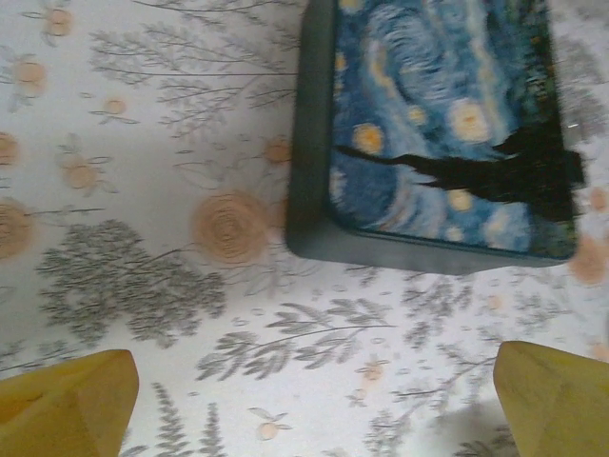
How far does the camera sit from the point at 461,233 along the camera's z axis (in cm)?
15.3

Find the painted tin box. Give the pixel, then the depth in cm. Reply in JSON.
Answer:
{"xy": [447, 133], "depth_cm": 16.3}

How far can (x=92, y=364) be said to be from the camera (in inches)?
3.24

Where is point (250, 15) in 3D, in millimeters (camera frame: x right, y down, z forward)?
(-37, -136, 235)

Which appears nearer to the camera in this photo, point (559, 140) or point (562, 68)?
point (559, 140)

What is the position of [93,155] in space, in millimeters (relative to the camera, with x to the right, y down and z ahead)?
(-109, -37, 187)

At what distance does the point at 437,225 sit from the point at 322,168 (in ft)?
0.171

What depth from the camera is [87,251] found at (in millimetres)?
177

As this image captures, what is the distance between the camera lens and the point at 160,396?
0.564 ft

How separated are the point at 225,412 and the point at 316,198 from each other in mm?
114

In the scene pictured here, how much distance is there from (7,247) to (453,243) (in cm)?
19.7

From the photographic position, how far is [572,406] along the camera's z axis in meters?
0.068

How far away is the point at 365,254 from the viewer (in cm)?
18.4

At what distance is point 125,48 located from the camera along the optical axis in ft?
0.674

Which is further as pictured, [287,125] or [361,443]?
[287,125]

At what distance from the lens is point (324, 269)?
0.692ft

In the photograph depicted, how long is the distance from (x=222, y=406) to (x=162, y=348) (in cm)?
4.0

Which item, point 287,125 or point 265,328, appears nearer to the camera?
point 265,328
